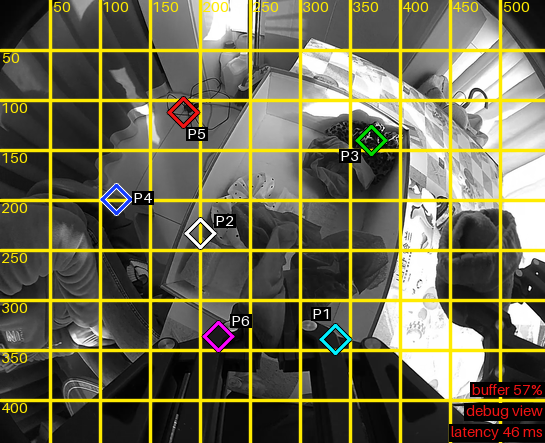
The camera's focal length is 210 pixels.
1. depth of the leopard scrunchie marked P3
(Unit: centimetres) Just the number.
22.8
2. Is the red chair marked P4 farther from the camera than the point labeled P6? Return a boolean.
True
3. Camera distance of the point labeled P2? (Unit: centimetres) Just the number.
22.4
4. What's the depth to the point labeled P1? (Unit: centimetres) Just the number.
6.9
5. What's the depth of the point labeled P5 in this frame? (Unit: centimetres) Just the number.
89.1
